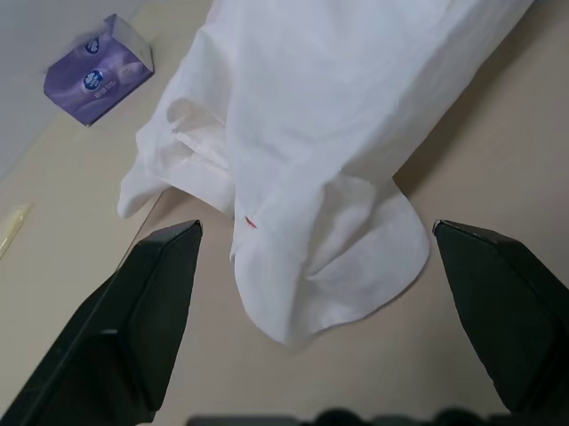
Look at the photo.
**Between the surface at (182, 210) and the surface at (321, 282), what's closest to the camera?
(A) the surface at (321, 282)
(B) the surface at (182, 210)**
(A) the surface at (321, 282)

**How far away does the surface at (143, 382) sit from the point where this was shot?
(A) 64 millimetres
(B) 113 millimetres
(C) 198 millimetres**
(A) 64 millimetres

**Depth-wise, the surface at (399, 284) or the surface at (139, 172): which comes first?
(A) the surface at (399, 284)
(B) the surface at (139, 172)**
(A) the surface at (399, 284)

